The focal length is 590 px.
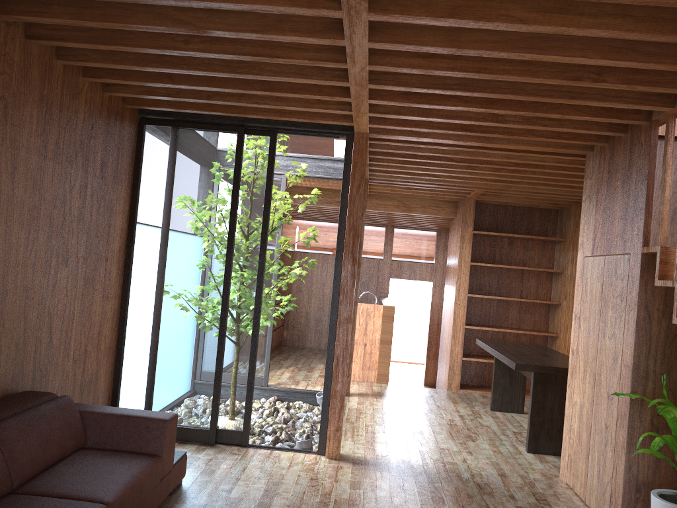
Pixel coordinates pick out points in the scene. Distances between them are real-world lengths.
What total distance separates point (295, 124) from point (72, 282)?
5.92 feet

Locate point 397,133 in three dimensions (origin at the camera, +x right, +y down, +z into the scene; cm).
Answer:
(34, -87, 413)

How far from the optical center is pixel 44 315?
321cm

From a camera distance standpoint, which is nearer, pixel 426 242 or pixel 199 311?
pixel 199 311

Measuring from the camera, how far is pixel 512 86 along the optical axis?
119 inches

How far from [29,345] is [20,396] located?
0.31 m

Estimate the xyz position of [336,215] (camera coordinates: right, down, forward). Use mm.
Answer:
(-170, -625, 8851)

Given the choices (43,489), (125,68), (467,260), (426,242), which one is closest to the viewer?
(43,489)

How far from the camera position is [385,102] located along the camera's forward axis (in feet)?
10.9

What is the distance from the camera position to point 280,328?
9139 mm

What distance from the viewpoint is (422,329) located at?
11678 millimetres

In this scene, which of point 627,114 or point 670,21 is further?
point 627,114

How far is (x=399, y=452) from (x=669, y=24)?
130 inches

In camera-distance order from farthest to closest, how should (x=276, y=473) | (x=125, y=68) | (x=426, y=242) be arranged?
1. (x=426, y=242)
2. (x=276, y=473)
3. (x=125, y=68)

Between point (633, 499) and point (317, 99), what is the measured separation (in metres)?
2.90

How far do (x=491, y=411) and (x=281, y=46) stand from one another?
14.8ft

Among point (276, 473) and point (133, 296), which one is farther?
point (133, 296)

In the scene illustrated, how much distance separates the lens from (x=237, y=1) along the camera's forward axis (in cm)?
222

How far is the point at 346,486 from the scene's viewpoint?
3.60 metres

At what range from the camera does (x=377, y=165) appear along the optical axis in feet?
18.0

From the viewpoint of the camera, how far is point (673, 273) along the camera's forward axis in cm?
300

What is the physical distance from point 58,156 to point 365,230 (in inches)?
263

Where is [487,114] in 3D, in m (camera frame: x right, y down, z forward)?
(0.85, -0.87, 3.58)
